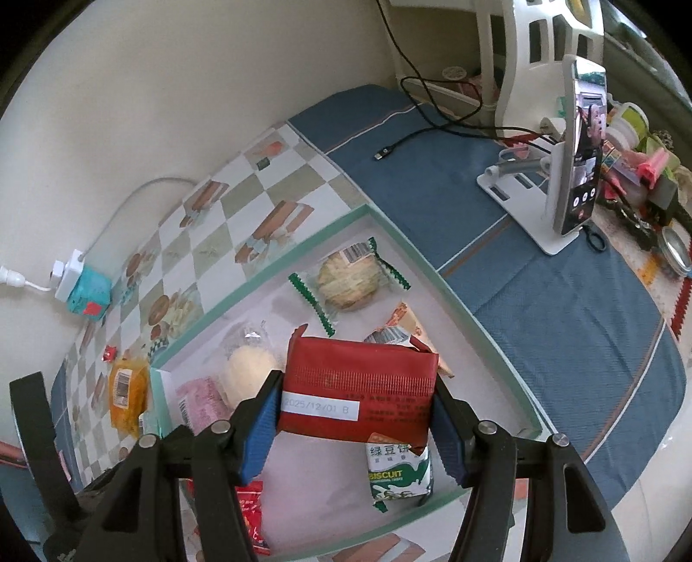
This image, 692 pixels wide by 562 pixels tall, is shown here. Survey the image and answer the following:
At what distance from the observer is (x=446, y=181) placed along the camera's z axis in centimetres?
24.7

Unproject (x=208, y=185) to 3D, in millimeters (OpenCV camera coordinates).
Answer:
(-234, -196, 362)

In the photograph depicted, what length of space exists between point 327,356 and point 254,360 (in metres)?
0.10

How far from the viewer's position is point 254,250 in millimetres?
279

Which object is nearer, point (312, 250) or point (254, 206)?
point (312, 250)

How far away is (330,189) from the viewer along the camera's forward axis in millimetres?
281

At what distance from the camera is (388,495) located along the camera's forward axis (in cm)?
14.0

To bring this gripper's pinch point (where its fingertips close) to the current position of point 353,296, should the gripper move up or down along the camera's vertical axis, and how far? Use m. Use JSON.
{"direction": "up", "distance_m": 0.042}

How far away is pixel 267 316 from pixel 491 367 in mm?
197

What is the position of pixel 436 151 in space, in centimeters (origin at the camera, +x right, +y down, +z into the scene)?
(10.2, -18.3, 26.7)

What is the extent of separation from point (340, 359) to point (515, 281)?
0.17m

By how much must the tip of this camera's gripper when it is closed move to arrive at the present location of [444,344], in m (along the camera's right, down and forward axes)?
(0.070, -0.006, 0.062)

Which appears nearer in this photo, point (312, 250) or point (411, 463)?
point (411, 463)

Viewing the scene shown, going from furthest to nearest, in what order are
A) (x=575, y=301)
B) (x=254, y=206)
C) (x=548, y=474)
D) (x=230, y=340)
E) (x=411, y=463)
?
1. (x=254, y=206)
2. (x=230, y=340)
3. (x=575, y=301)
4. (x=411, y=463)
5. (x=548, y=474)

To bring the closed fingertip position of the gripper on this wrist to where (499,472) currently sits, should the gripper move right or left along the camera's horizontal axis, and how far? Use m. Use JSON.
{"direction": "right", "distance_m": 0.039}

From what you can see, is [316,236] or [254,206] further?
[254,206]

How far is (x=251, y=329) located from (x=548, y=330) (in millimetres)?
264

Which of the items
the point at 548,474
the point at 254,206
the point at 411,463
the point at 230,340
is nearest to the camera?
the point at 548,474

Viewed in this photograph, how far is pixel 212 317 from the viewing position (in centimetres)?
23.6

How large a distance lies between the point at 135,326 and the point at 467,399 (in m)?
0.43

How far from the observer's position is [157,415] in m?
0.20

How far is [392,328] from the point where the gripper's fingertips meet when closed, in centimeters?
5.6

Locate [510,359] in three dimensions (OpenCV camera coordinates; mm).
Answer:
(123, 42, 175)

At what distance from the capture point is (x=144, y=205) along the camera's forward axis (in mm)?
349

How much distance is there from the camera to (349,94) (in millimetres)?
373

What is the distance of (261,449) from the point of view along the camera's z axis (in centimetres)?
8.0

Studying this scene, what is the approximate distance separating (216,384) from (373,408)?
0.16 metres
